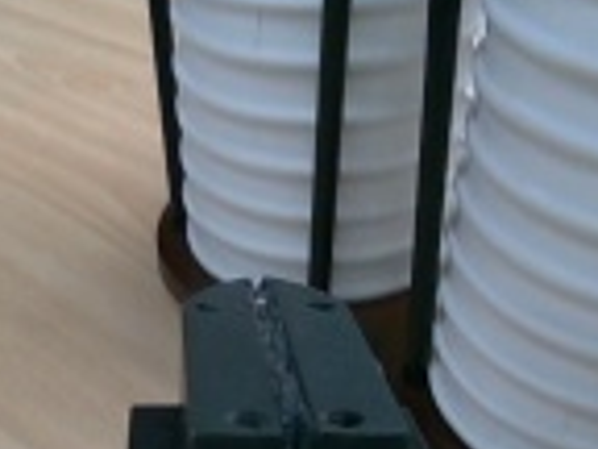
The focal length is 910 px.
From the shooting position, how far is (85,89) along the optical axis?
421mm

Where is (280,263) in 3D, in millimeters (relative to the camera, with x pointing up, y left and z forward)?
(-12, 6, 269)

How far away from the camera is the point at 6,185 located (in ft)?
1.15

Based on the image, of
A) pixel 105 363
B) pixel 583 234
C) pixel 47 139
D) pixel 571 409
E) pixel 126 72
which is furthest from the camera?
pixel 126 72

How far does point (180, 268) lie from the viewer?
0.954ft

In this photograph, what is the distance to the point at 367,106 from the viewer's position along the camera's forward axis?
0.24 metres

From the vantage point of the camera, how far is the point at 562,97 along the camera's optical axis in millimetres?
171

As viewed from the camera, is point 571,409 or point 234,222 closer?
point 571,409

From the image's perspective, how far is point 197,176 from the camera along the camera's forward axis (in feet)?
0.89

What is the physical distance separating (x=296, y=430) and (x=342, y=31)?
15.2 centimetres

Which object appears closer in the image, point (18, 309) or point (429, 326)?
point (429, 326)

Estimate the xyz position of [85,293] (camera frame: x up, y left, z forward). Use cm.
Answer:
(-2.3, 7.1, 29.4)

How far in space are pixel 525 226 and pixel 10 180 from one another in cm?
23.2

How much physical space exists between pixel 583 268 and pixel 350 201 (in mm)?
81

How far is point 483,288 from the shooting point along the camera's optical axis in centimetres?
20.5

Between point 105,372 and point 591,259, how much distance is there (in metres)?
0.14

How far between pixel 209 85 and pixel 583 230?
115mm

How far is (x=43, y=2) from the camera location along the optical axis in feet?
1.68

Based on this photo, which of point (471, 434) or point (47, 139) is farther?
point (47, 139)

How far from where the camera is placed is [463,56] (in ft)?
0.70

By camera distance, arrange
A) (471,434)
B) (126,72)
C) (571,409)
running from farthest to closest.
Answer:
1. (126,72)
2. (471,434)
3. (571,409)

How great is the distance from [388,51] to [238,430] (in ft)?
0.55

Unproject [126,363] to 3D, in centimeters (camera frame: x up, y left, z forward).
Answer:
(-4.2, 5.2, 26.6)
